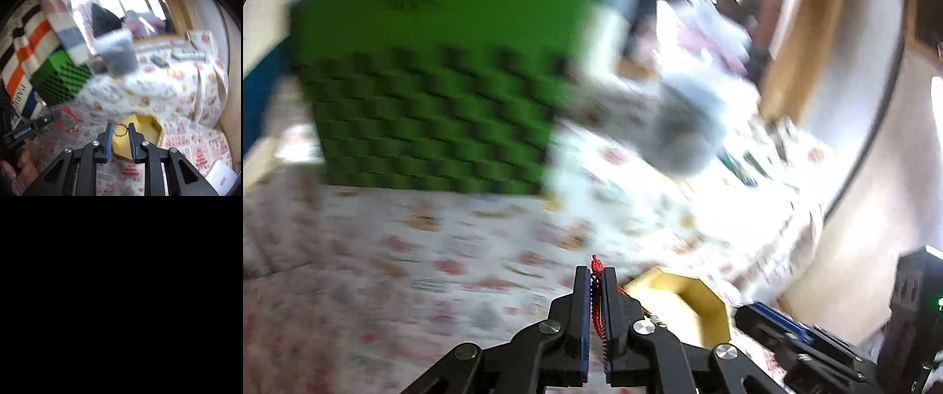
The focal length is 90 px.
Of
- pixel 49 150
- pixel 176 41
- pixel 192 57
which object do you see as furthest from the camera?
pixel 49 150

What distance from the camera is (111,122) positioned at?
0.970ft

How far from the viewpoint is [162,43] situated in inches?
8.59

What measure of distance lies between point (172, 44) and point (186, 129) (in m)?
0.250

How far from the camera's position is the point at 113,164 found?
19.0 cm

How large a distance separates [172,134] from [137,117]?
0.108m

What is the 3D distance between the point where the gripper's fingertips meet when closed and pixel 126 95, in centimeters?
10.6

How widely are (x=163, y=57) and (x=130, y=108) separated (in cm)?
17.1

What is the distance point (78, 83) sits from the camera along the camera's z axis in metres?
0.245

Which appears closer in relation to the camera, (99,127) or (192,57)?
(192,57)

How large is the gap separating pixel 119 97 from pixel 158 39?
232 millimetres

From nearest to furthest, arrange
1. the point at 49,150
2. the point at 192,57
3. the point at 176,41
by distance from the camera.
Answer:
the point at 192,57
the point at 176,41
the point at 49,150

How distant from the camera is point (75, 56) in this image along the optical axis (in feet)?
0.661

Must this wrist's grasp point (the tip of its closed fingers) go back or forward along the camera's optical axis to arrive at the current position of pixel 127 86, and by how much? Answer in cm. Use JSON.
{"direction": "forward", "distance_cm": 7.0}

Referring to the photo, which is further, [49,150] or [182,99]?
[49,150]

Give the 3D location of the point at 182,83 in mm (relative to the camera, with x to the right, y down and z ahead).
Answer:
(136, -41, 166)

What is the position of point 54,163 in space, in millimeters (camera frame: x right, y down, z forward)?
(-51, 48, 45)

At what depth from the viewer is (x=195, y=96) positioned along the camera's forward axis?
0.184m

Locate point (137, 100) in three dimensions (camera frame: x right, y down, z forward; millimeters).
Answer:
(41, -4, 226)

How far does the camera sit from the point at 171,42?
208mm

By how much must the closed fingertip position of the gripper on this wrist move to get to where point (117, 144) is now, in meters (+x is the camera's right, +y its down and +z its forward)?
(-0.009, 0.076, 0.098)

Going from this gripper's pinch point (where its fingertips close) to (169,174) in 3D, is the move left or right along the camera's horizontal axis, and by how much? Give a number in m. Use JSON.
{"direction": "right", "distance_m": 0.037}

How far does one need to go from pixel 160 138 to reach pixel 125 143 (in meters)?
0.100

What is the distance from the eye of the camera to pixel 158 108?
23.3 centimetres

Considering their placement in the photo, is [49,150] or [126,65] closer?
[126,65]

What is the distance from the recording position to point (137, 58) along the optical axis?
0.830 feet

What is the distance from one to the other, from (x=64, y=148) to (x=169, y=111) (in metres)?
0.379
